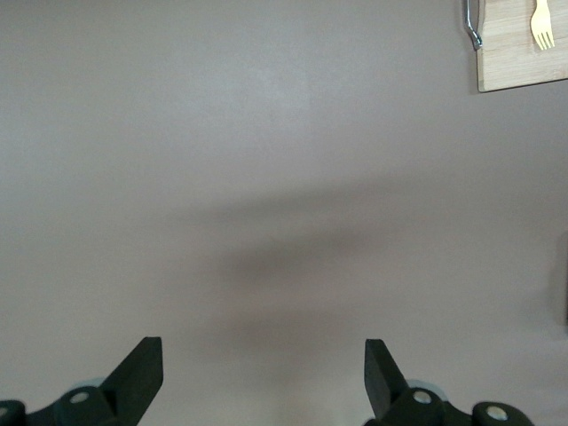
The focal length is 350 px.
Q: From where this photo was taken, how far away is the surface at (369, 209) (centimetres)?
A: 54.8 cm.
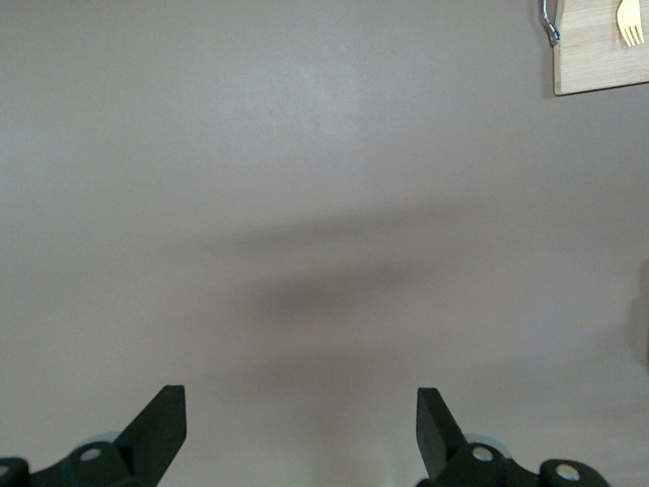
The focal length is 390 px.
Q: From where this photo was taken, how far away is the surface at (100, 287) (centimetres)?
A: 55.8 cm.
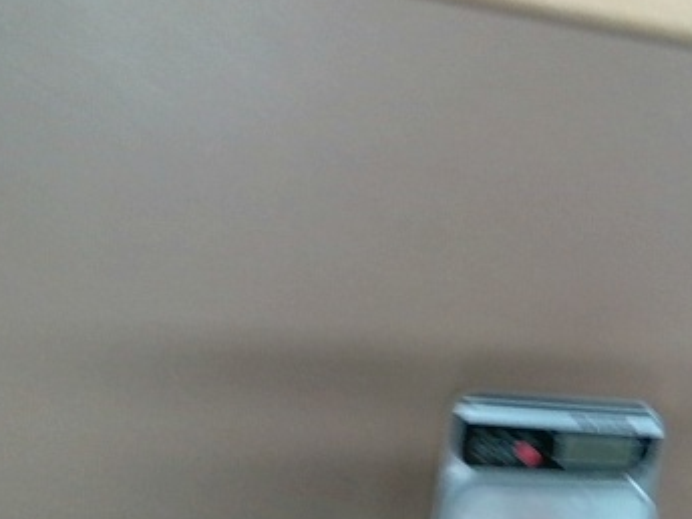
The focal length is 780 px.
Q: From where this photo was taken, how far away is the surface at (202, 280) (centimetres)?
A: 47.2 cm.
